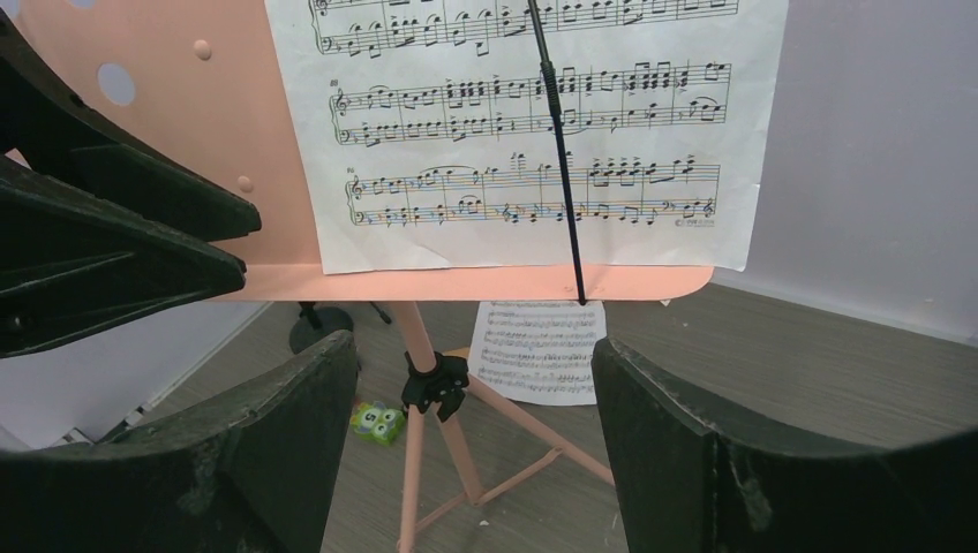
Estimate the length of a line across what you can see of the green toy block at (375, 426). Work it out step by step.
True size ≈ 5.2 cm
Opposite edges: (371, 440), (384, 405)
Size in the image = sqrt((384 - 371)^2 + (440 - 405)^2) = 37 px
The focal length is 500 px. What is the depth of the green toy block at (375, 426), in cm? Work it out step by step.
Distance = focal length * true size / size in the image = 500 * 5.2 / 37 = 70.3 cm
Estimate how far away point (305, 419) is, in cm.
10.6
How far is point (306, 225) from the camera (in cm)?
26.3
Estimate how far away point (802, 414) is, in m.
0.64
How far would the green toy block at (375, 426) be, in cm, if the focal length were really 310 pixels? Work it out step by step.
Distance = focal length * true size / size in the image = 310 * 5.2 / 37 = 43.6 cm
